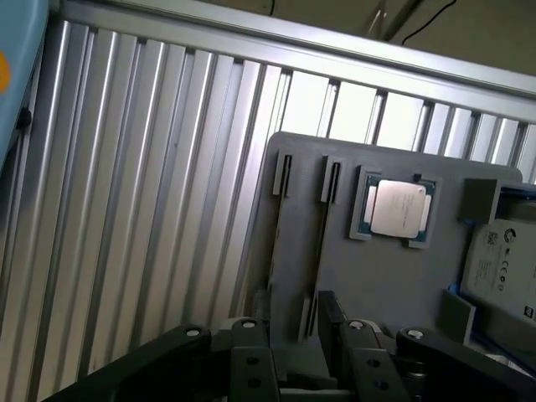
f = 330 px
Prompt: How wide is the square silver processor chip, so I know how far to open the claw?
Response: Just about 3.8 centimeters.

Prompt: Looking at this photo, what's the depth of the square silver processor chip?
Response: The camera is 25.2 centimeters from the square silver processor chip.

